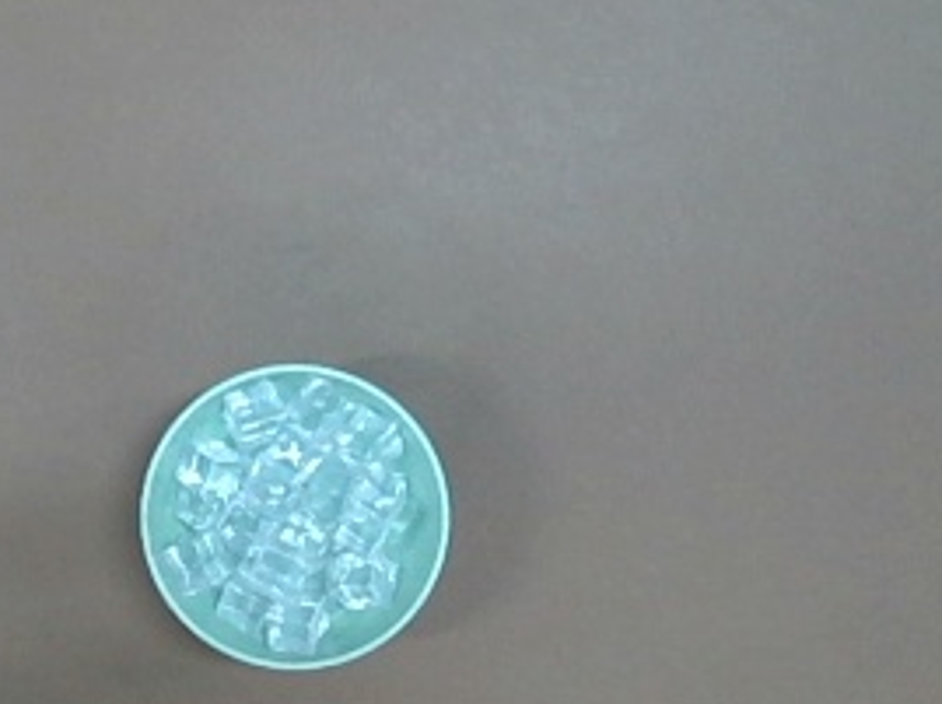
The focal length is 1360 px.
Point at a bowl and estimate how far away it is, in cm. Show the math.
Position in the image: (166, 541)
Opposite edges: (141, 518), (449, 518)
Size in the image = 449 − 141 = 308 px
Real size ≈ 13.4 cm
Distance = focal length × real size / size in the image = 1360 × 13.4 / 308 = 59.2 cm
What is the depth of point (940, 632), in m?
0.637
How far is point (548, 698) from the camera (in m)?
0.644
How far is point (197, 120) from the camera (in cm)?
62.5
